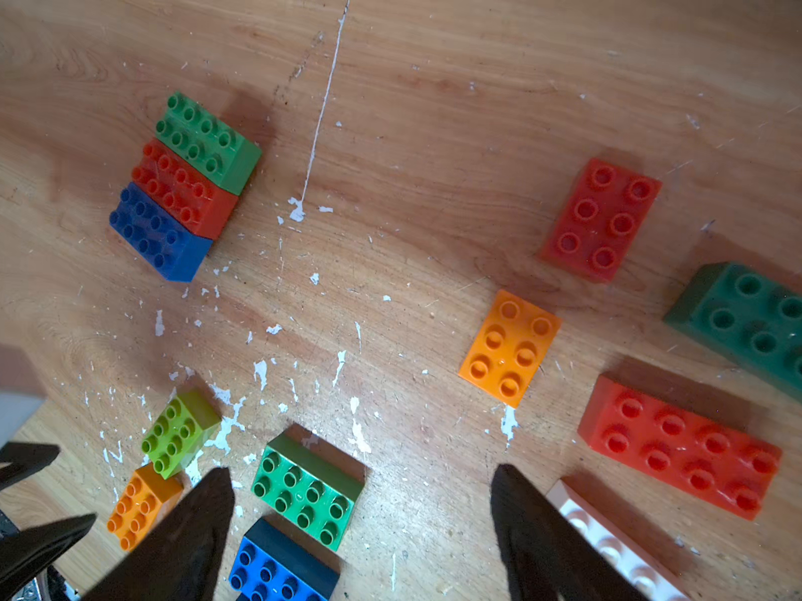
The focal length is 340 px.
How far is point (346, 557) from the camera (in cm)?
21.5
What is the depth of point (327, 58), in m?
0.227
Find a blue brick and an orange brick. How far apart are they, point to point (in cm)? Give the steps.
Blue brick: pixel (171, 249), depth ≈ 21.2 cm
Orange brick: pixel (519, 328), depth ≈ 17.0 cm
Offset in the image plane ≈ 20.4 cm
Depth offset = 21.2 - 17.0 = 4.2 cm
Distance = sqrt(offset in the image plane^2 + depth offset^2) = sqrt(20.4^2 + 4.2^2) = 20.8 cm
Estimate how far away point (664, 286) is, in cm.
16.8
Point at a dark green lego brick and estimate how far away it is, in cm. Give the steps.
Location: (201, 138)
Opposite edges: (165, 114), (249, 175)
Apparent span = sqrt((249 - 165)^2 + (175 - 114)^2) = 104 px
Physical span ≈ 6.5 cm
Distance = focal length * physical span / apparent span = 340 * 6.5 / 104 = 21.2 cm
